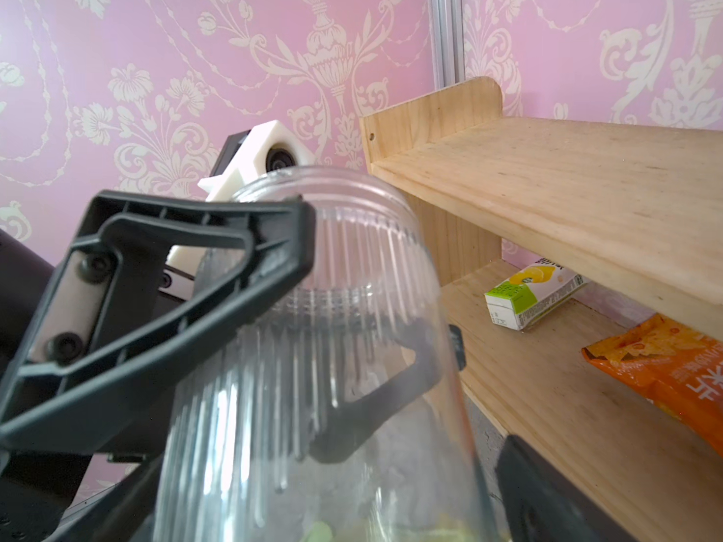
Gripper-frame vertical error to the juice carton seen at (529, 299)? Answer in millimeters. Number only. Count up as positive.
-125
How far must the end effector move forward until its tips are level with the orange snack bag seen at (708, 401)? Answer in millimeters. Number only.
133
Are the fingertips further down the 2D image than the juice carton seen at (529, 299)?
yes
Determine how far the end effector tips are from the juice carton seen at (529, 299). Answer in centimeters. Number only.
38.8
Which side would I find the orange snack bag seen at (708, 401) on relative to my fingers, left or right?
right
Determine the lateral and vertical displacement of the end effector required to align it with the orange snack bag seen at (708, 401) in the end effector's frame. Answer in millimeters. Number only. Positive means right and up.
297, -121
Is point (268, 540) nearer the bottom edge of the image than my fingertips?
yes
